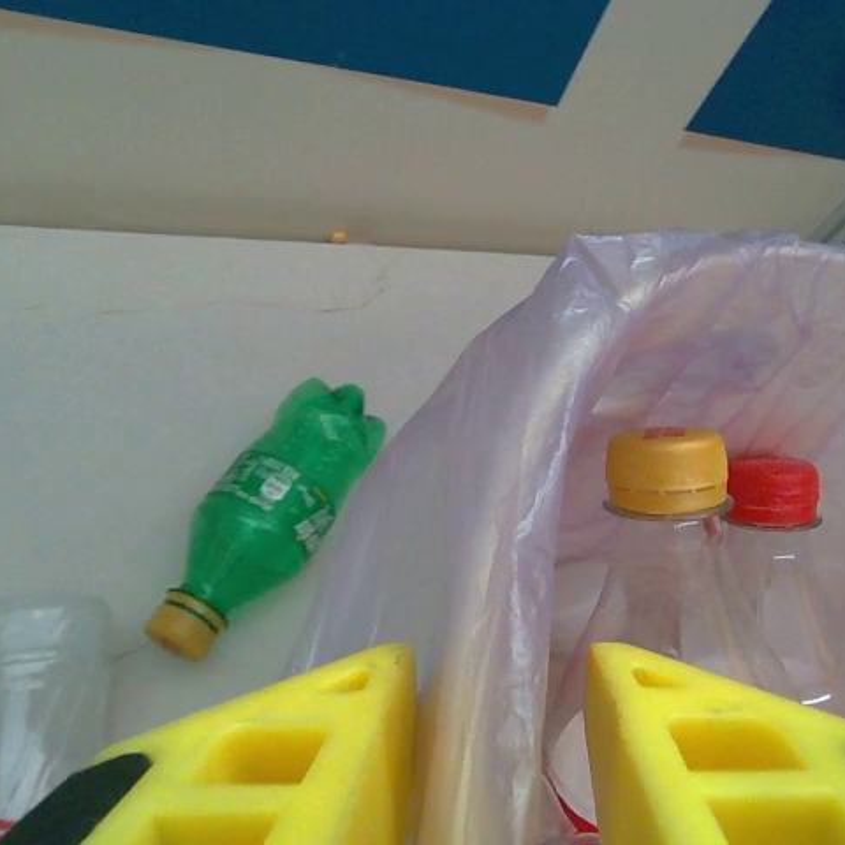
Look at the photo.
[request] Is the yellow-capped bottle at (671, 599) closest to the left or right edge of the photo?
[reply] Right
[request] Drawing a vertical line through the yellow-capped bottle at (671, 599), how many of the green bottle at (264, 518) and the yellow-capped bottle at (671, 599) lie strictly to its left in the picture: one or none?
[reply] One
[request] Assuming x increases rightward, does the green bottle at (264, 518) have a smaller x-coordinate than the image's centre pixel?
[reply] Yes
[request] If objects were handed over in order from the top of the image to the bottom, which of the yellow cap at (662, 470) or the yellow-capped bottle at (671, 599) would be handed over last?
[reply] The yellow-capped bottle
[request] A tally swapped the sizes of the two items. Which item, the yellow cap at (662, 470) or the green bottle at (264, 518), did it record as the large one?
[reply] The yellow cap
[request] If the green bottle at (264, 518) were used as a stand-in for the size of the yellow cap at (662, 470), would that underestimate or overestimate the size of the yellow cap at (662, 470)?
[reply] Overestimate
